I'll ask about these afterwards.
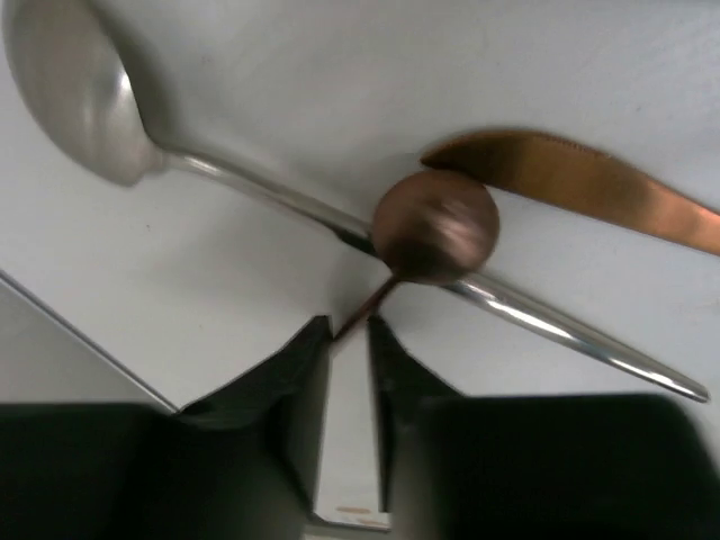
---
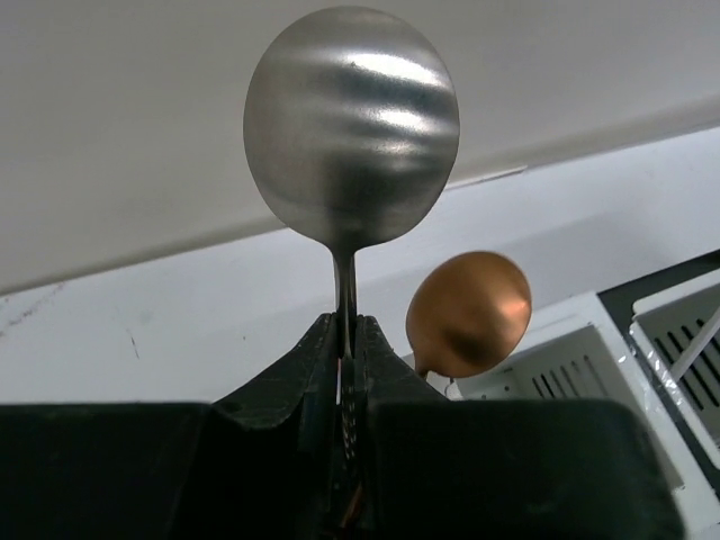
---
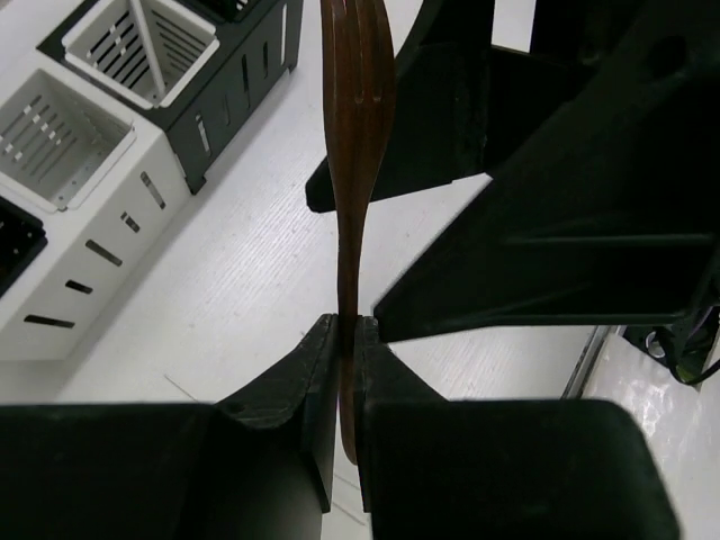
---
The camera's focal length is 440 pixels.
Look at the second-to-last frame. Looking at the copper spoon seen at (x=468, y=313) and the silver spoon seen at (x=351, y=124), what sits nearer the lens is the silver spoon.
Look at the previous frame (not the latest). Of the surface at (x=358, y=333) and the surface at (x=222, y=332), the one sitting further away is the surface at (x=222, y=332).
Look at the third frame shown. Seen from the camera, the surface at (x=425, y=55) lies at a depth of 15.2 centimetres.
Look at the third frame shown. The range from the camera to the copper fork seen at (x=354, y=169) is 11.8 centimetres.
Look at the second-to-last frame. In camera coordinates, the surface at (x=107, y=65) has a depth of 20.0 centimetres.
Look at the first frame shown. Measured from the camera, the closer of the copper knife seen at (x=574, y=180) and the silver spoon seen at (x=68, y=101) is the copper knife.
